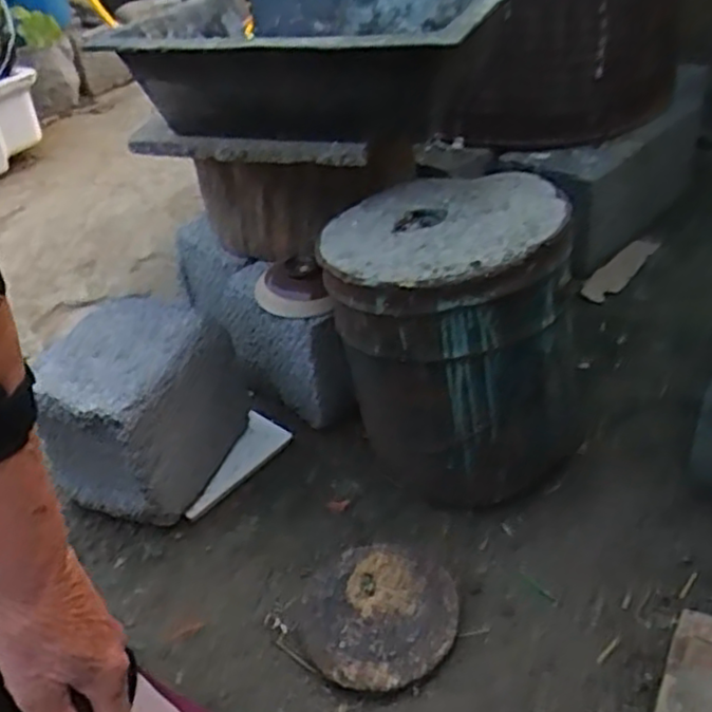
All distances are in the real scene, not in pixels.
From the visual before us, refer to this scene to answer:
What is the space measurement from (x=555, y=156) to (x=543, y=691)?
3.124 ft

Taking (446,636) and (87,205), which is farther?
(87,205)

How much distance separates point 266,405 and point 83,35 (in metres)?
1.378

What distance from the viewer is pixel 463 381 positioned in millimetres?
795

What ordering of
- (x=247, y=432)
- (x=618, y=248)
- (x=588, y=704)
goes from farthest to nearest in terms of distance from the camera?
(x=618, y=248) > (x=247, y=432) > (x=588, y=704)

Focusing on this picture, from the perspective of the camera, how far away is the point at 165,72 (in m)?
0.826

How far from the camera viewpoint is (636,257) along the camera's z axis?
138.6 cm

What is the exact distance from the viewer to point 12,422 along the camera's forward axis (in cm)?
37.0

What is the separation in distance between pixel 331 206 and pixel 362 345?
0.208 metres

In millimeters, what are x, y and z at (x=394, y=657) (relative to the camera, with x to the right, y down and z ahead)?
(40, 310, 767)

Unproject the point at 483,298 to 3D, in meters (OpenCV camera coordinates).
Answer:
(0.127, -0.058, 0.748)

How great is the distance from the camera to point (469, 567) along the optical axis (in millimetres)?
854

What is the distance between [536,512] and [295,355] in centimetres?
36.3

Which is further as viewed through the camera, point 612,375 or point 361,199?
point 612,375

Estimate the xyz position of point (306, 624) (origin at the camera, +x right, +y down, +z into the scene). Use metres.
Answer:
(-0.053, 0.291, 0.807)

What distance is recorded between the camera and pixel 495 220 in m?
0.814

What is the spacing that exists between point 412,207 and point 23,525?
614 millimetres

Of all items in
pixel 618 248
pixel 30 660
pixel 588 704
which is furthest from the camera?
pixel 618 248

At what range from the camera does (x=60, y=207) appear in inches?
63.72

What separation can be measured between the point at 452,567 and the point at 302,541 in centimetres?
18.3

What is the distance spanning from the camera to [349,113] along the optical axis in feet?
2.636

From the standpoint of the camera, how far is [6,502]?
378 mm

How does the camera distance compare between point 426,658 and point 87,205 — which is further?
point 87,205
